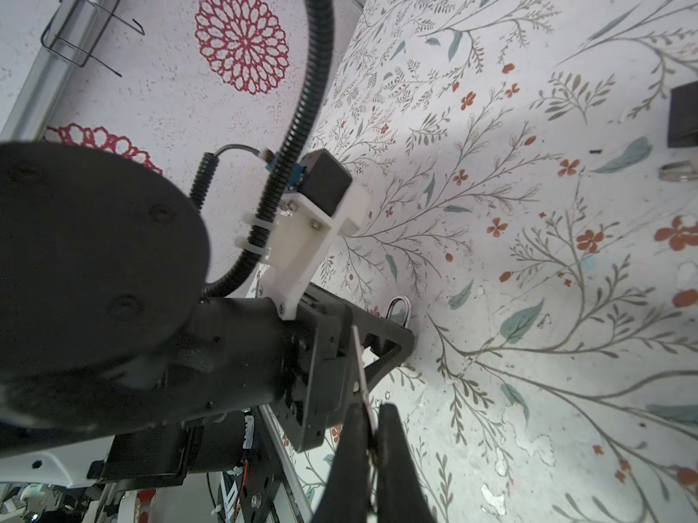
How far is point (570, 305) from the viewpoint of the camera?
5.98 inches

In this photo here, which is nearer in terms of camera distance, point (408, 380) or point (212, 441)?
point (408, 380)

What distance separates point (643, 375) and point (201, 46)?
28.20 inches

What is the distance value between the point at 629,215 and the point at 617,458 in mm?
111

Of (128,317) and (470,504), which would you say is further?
(470,504)

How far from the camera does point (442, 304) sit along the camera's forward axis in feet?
0.723

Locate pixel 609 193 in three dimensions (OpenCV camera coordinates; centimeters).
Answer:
(14.7, -3.6, 15.2)

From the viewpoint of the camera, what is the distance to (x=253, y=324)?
155 millimetres

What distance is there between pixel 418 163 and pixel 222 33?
1.659 feet

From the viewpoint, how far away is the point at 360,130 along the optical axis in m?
0.430

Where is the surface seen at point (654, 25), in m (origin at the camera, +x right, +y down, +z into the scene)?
(0.183, -0.133, 0.157)

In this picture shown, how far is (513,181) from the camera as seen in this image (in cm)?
20.3

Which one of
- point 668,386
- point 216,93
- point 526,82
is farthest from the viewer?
point 216,93

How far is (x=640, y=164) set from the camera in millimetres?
144

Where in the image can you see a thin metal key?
(359, 356)

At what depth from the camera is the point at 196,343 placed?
0.447 ft

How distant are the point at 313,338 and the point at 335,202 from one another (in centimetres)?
7.4

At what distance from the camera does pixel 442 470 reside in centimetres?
18.3
